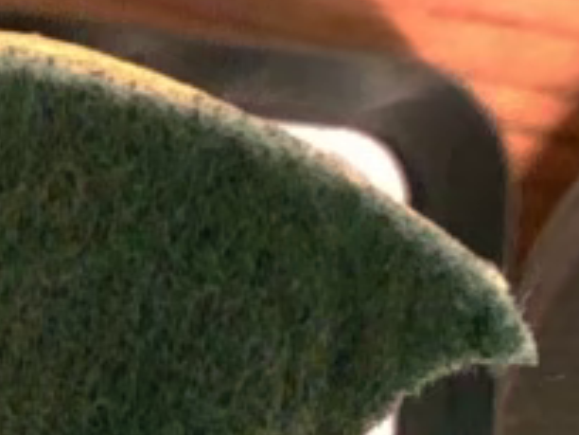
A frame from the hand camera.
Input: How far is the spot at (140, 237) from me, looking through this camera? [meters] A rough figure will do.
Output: Looks like 0.08m.
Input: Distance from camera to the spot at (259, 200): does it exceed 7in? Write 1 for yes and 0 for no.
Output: 0
